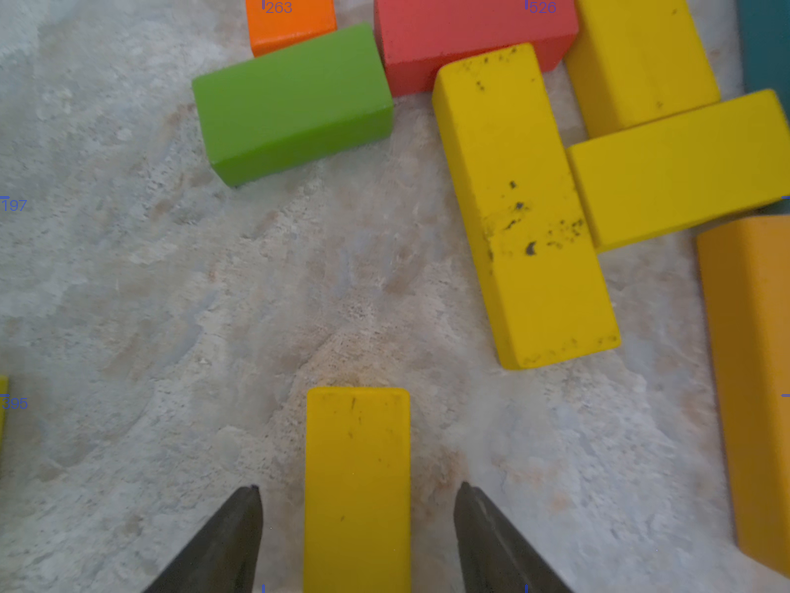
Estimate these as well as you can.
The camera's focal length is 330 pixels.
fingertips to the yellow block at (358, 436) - 0.019 meters.
